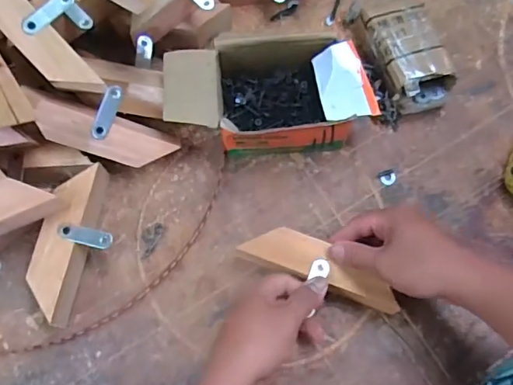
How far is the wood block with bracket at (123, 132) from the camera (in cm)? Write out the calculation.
Endpoints: (21, 90), (180, 143)
Actual size ≈ 17.0 cm
Size in the image = √((180 - 21)² + (143 - 90)²) = 168 px
Focal length ≈ 510 px
Depth = focal length × actual size / size in the image = 510 × 17.0 / 168 = 51.6 cm
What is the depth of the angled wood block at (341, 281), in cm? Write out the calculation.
Endpoints: (237, 246), (400, 309)
Actual size ≈ 16.2 cm
Size in the image = √((400 - 237)² + (309 - 246)²) = 175 px
Depth = focal length × actual size / size in the image = 510 × 16.2 / 175 = 47.2 cm
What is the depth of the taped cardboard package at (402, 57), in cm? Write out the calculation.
Endpoints: (389, 3), (439, 106)
Actual size ≈ 12.8 cm
Size in the image = √((439 - 389)² + (106 - 3)²) = 114 px
Depth = focal length × actual size / size in the image = 510 × 12.8 / 114 = 57.3 cm
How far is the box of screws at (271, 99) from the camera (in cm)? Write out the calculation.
Endpoints: (162, 102), (375, 95)
Actual size ≈ 22.4 cm
Size in the image = √((375 - 162)² + (102 - 95)²) = 213 px
Depth = focal length × actual size / size in the image = 510 × 22.4 / 213 = 53.6 cm
